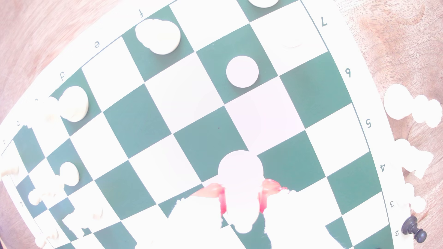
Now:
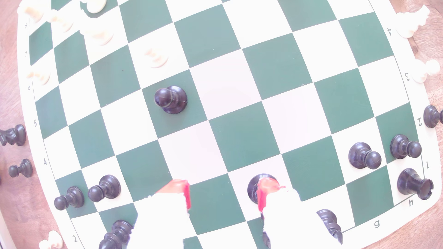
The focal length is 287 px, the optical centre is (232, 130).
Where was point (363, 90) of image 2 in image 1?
[344, 231]
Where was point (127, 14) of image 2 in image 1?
[107, 191]
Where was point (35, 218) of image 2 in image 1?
out of view
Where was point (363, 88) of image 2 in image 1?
[345, 229]
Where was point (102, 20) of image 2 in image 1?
[84, 193]
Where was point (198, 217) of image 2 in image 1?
out of view
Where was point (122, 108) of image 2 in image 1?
out of view
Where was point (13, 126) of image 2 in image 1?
out of view
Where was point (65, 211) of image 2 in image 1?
out of view
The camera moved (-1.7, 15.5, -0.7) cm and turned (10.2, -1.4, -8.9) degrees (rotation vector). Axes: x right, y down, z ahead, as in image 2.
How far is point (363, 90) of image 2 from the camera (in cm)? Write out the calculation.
Match in image 1: (344, 231)
Lens distortion: too large to triangulate
Depth by eye ≈ 18.4 cm
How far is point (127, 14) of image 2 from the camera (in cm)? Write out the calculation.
Match in image 1: (107, 191)
Lens distortion: too large to triangulate
Depth by eye ≈ 19.1 cm
